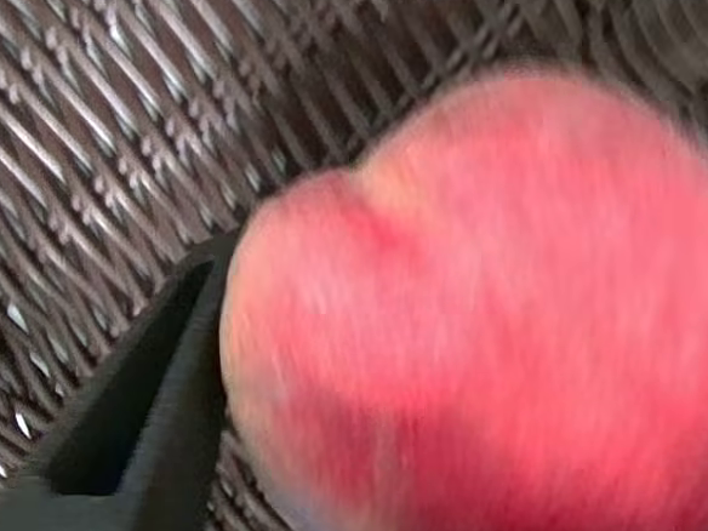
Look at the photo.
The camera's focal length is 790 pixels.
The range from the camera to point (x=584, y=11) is 146 mm.
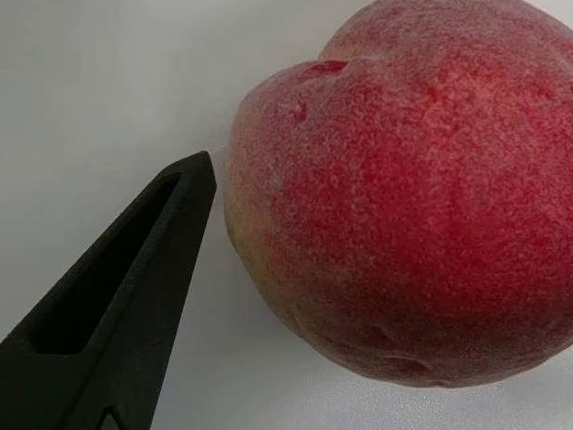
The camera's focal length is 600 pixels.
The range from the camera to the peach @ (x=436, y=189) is 71 mm.
